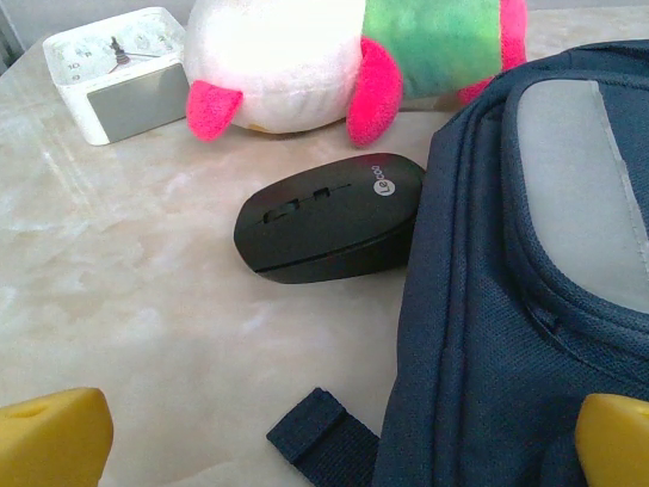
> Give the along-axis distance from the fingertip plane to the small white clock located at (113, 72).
21.1 centimeters
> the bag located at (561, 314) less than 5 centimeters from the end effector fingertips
no
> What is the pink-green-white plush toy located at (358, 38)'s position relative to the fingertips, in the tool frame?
0.8 centimeters to the right / 6.1 centimeters up / 19.9 centimeters forward
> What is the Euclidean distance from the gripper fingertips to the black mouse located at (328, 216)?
11.7 centimeters
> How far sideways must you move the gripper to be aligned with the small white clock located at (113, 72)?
13.0 centimeters to the left
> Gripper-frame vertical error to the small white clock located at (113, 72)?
4.4 centimeters up
